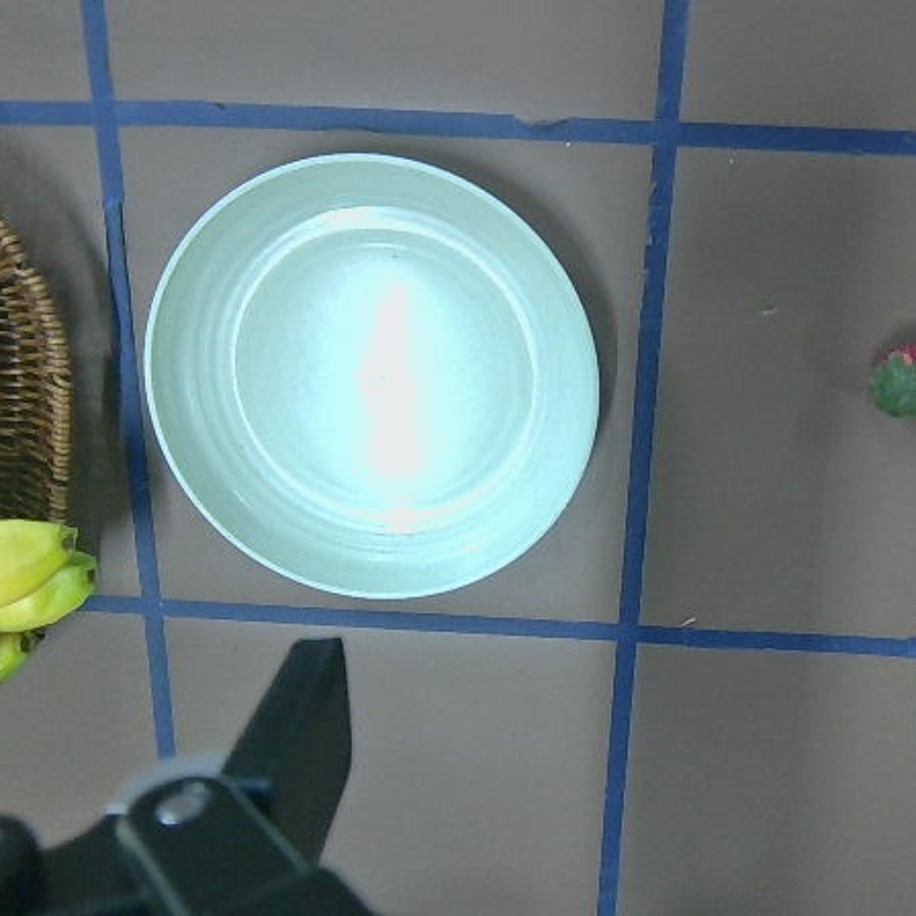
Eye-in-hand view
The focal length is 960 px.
You're looking through the wrist camera. How would you move to aim straight at the plate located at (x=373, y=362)? Measure in centimetres. Round it. Format: JSON Use signs: + is right and up.
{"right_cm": -10, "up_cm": 1}
From the camera, how far is the plate? Measure in centimetres. Round it. Format: JSON
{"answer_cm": 43}
